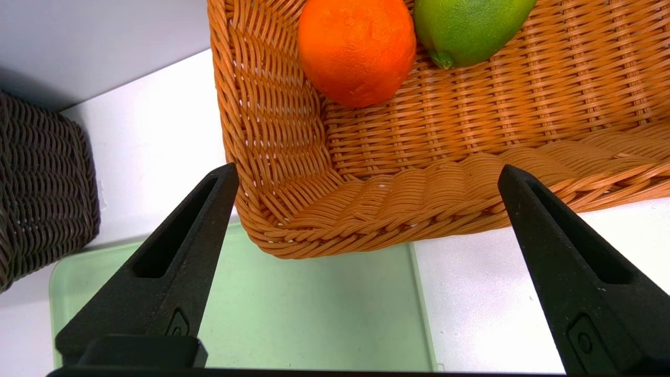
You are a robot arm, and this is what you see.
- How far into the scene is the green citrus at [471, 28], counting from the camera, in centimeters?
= 18.2
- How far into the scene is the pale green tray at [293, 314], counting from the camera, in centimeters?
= 27.4
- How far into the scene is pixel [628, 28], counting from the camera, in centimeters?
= 19.8
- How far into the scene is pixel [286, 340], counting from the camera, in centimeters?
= 27.5
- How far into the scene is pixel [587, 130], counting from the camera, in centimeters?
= 20.6
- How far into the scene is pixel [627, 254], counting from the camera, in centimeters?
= 20.7
